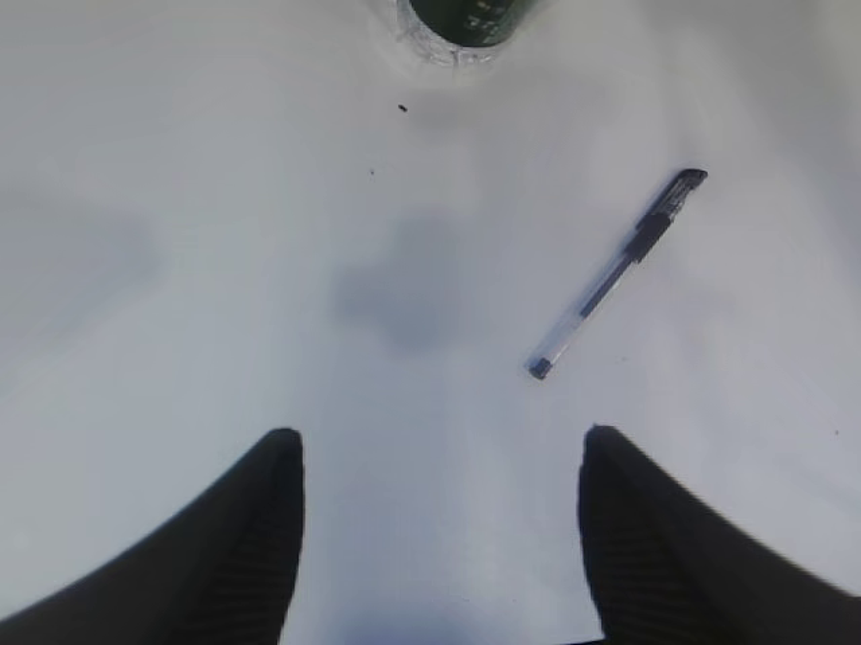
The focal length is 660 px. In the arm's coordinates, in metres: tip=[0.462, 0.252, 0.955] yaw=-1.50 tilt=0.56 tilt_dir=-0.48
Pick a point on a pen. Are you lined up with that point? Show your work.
Pen: pixel (665, 208)
Going straight down, the gripper lands at: (307, 412)
Gap right in the image ≈ 0.185 m
Gap up in the image ≈ 0.104 m
Image right, in the arm's axes = (cos(yaw), sin(yaw)) = (cos(-1.50), sin(-1.50)) = (0.071, -0.997)
Image up, in the arm's axes = (-sin(yaw), cos(yaw)) = (0.997, 0.071)
Move = gap right * image right + gap up * image up = 0.185 * (0.071, -0.997) + 0.104 * (0.997, 0.071) = (0.117, -0.177) m
Goal = tip + move = (0.462, 0.252) + (0.117, -0.177) = (0.579, 0.075) m
Distance to move = sqrt(0.117^2 + (-0.177)^2) = 0.212 m
Lined up (within 0.02 m)? 0.212 >= 0.02, so no
